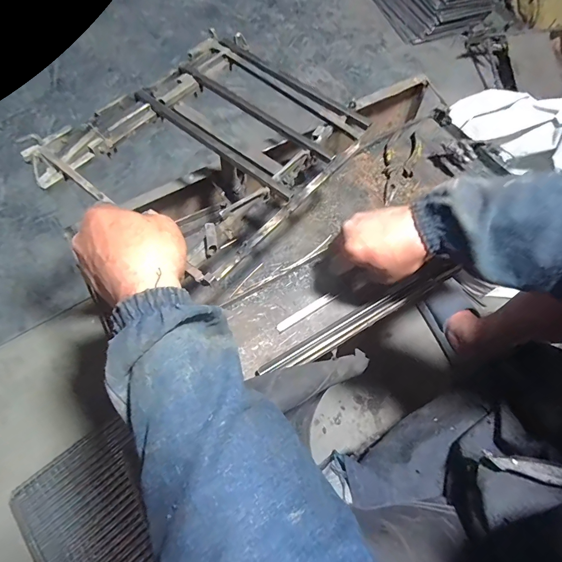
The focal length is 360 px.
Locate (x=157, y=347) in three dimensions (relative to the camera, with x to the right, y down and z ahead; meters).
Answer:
(-0.079, 0.043, 0.228)

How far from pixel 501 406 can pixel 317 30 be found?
4.421 ft

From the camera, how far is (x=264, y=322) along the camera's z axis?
461 millimetres

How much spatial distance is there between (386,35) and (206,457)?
60.32 inches

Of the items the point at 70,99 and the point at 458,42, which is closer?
the point at 70,99

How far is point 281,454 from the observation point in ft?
0.77

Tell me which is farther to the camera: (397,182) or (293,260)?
(397,182)

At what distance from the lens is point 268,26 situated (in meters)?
1.30

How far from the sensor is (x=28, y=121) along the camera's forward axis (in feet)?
3.61

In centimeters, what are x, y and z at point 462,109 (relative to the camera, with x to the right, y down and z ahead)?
(42.8, -40.3, 84.1)

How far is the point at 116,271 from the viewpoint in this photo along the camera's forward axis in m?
0.26

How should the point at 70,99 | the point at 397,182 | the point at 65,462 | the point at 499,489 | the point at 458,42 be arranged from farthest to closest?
the point at 458,42 > the point at 70,99 > the point at 65,462 > the point at 397,182 > the point at 499,489

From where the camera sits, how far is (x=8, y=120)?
109.1cm

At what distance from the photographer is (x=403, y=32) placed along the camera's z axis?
4.217 ft

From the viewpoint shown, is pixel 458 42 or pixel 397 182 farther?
pixel 458 42

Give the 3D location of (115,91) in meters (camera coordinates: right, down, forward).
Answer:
(-0.534, -0.610, 1.154)

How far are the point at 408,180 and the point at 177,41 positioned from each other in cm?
120.4

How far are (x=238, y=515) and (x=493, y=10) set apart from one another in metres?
1.69

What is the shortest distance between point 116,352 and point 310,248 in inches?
13.06

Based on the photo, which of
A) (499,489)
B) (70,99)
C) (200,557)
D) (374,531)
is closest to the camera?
(200,557)

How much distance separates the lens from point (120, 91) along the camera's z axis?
1161 mm

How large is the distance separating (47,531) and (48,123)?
108.8 centimetres

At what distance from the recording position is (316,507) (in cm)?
22.4
